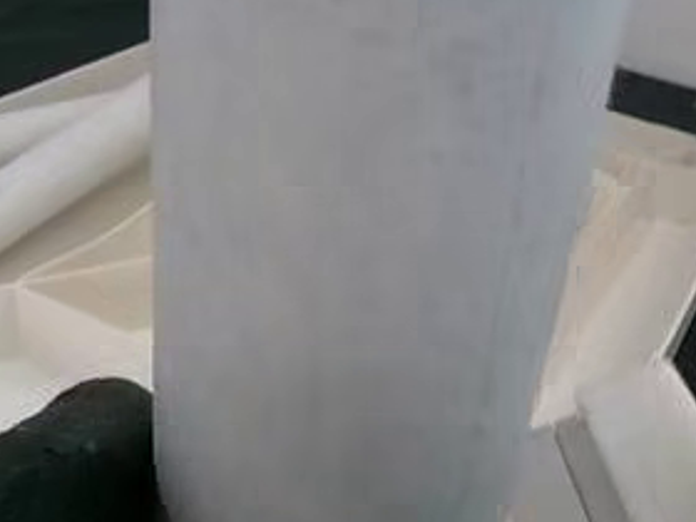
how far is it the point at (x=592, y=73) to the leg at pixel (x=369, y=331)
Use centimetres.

2.3 centimeters

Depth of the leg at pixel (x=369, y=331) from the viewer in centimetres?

7.1 centimeters

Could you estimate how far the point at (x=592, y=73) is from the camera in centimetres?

6.8 centimeters

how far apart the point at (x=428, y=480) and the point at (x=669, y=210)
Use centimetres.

48.5 centimeters

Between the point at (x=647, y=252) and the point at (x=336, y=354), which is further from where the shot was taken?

The point at (x=647, y=252)

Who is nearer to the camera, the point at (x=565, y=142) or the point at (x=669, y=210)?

The point at (x=565, y=142)

